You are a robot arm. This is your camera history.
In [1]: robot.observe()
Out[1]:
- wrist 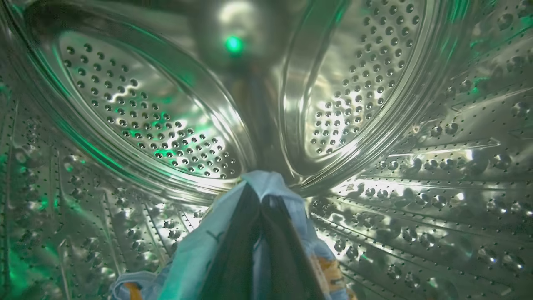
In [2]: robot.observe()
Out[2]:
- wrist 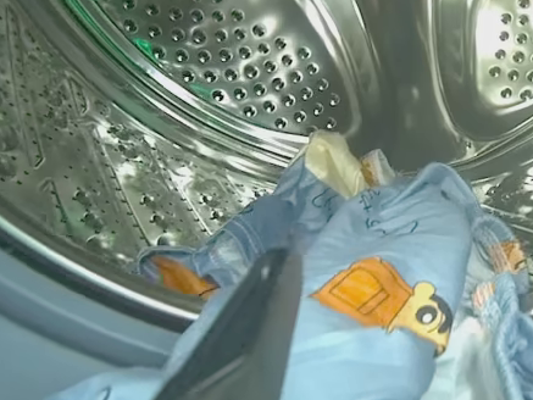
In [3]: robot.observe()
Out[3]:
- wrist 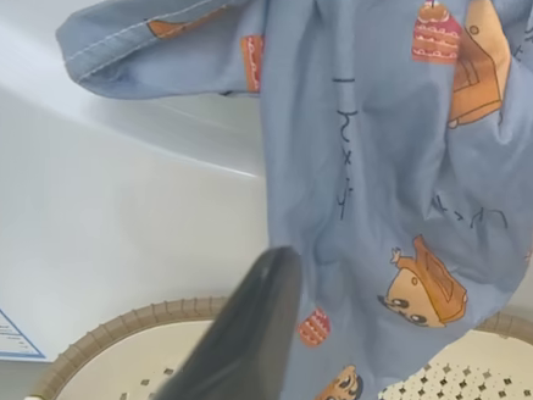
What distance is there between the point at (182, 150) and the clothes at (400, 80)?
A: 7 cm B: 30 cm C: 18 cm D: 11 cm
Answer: D: 11 cm
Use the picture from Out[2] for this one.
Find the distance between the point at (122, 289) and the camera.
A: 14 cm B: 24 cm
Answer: B: 24 cm
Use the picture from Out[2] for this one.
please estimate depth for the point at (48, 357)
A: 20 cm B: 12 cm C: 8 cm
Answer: A: 20 cm
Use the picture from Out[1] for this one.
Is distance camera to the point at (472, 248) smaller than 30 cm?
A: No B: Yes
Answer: B: Yes
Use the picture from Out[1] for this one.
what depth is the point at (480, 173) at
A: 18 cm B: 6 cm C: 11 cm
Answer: A: 18 cm
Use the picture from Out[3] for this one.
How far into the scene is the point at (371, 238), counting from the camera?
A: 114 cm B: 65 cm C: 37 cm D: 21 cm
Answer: D: 21 cm
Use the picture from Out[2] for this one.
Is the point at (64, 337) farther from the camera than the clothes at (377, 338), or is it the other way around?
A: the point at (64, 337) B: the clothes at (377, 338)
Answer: A: the point at (64, 337)
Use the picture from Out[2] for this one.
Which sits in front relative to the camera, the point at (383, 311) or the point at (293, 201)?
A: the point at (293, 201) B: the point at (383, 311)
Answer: B: the point at (383, 311)
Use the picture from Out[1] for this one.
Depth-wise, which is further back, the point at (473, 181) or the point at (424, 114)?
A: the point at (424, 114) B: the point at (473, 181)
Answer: A: the point at (424, 114)
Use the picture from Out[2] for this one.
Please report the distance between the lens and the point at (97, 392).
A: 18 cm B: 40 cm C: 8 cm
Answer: A: 18 cm
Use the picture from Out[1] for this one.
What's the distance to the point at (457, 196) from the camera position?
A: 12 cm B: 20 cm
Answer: B: 20 cm
